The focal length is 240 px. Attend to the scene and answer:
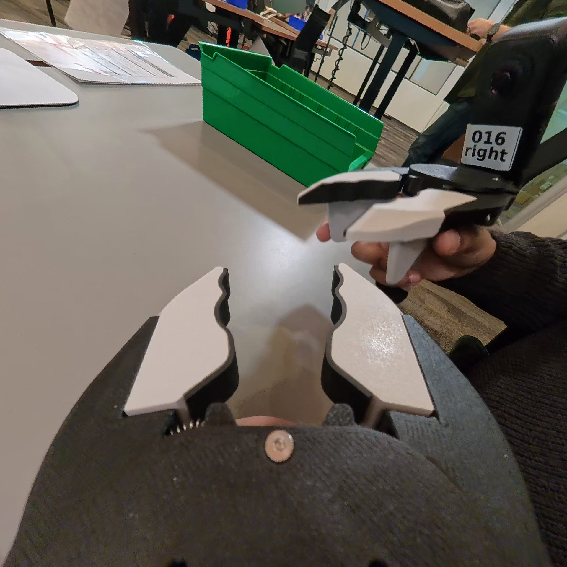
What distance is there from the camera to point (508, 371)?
229 millimetres

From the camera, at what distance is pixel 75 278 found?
0.587 feet

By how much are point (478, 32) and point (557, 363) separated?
6.114ft

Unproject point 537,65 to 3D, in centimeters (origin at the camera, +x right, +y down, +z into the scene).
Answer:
(14.7, -12.7, 13.8)

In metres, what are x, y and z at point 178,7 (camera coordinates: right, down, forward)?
(-0.739, -1.936, 1.671)

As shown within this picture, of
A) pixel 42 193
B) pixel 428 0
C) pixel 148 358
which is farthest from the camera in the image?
pixel 428 0

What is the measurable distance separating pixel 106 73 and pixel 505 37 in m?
0.560

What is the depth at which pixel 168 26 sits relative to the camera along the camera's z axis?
2169 mm

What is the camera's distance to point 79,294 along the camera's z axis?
173 mm

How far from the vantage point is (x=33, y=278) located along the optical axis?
169 mm

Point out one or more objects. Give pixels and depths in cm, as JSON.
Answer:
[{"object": "laminated sheet", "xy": [92, 58], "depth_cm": 43.3}, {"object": "green plastic bin", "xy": [285, 122], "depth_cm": 36.0}, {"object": "bare grey table", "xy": [92, 214], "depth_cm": 22.0}, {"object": "white mat", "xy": [30, 89], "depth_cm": 30.4}]

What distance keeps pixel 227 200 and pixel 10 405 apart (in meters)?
0.260

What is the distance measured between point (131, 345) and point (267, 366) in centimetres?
12.4

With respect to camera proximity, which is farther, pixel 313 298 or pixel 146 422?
pixel 313 298

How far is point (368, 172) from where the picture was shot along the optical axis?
199 mm

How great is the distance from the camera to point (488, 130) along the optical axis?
175mm

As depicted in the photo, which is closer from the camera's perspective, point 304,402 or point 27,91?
point 304,402

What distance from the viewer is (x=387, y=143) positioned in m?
4.093
